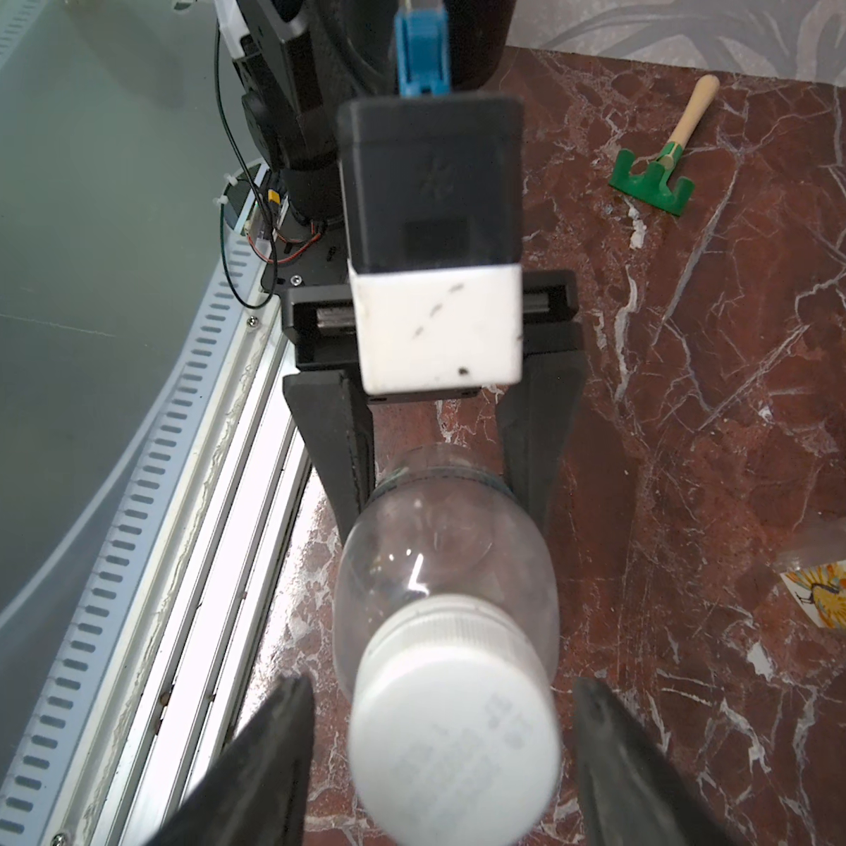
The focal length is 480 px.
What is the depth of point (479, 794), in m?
0.084
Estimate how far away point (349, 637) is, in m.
0.121
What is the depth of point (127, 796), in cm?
31.0
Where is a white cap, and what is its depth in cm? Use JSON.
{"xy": [456, 744], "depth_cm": 8.3}
